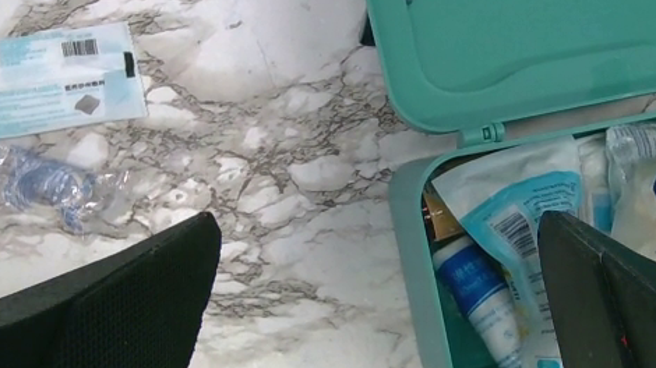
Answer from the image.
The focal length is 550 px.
Q: Is the gripper going to be short of the small bottle at (482, 296) even after moving 10 cm in the direction it points?
(1) No
(2) Yes
A: 1
Q: Is the gripper going to be short of the white packet at (498, 194) even after moving 5 cm in the direction it points?
(1) Yes
(2) No
A: 1
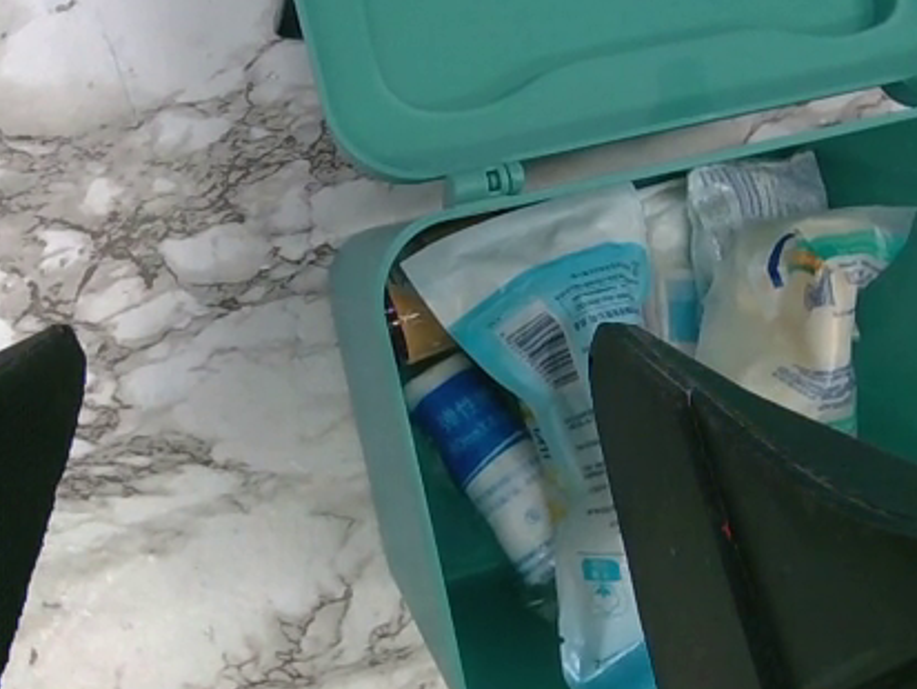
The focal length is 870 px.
Q: Is the gripper going to be short of the white packet at (778, 323) even after moving 10 cm in the direction it points?
(1) No
(2) Yes
A: 1
Q: Is the gripper going to be short of the small bottle at (487, 447) even after moving 10 cm in the direction it points?
(1) No
(2) Yes
A: 1
